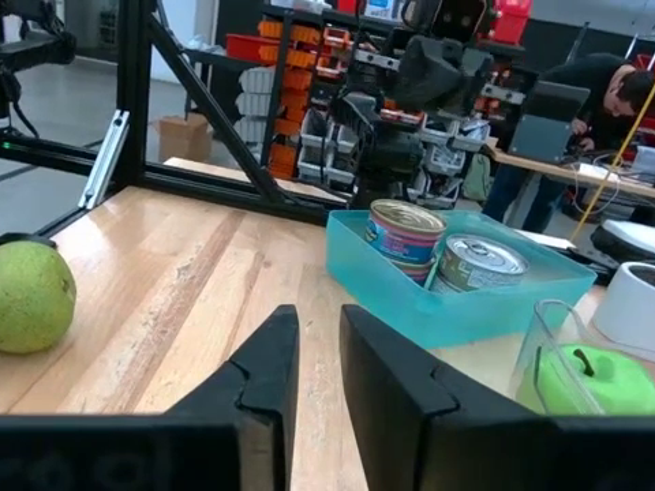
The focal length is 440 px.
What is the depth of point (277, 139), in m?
2.707
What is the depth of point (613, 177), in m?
1.935
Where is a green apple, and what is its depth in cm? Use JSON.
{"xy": [613, 377], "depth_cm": 27.0}
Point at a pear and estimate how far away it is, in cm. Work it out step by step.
Location: (6, 314)
Opposite edges: (0, 349), (8, 243)
Apparent span = √((8 − 0)² + (349 − 243)²) = 106 px
Physical span ≈ 7.4 cm
Distance from the camera = focal length × physical span ÷ apparent span = 440 × 7.4 ÷ 106 = 30.7 cm
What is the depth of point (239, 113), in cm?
282.4
